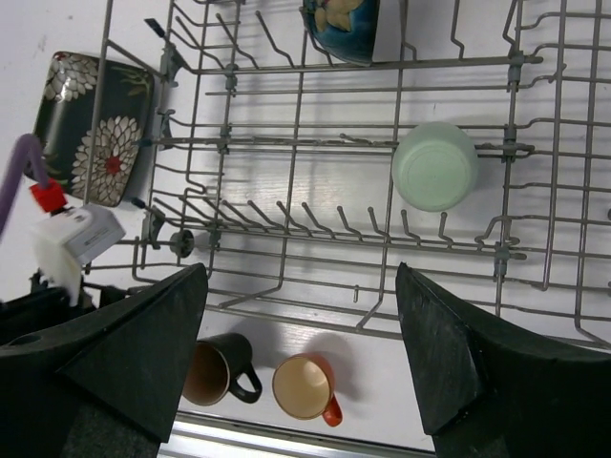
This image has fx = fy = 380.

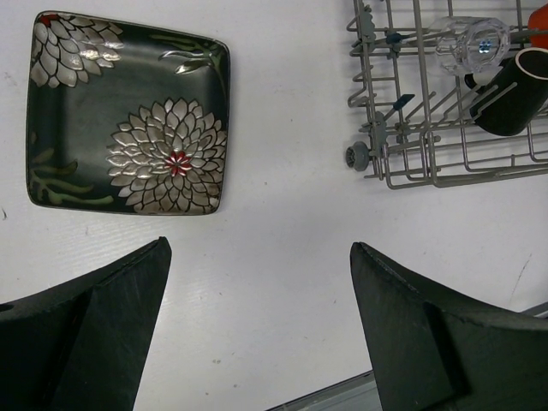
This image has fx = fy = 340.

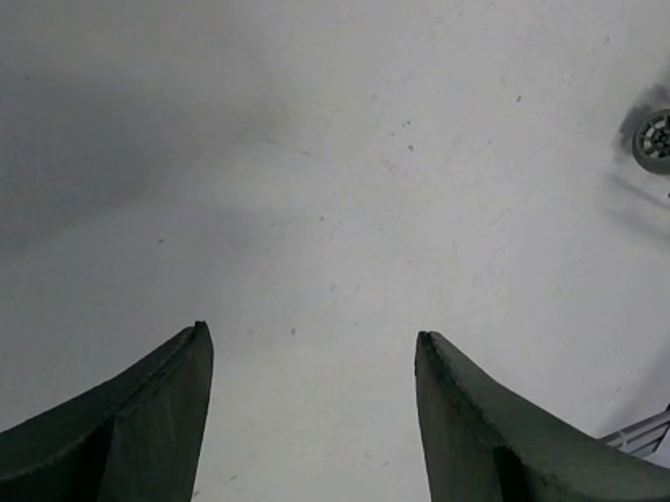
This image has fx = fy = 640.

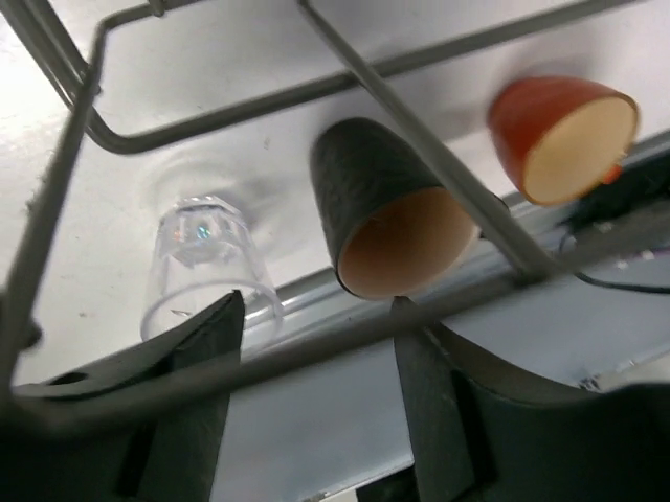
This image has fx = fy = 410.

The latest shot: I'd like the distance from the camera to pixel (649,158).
31.5 centimetres

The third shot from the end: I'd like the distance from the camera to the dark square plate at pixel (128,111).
35.7 centimetres

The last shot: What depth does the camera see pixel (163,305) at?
17.1 centimetres

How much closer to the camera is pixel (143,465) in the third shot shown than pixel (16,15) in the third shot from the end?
23.6 centimetres

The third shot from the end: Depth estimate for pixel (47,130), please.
32.9 centimetres

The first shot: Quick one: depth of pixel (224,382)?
41.5 centimetres

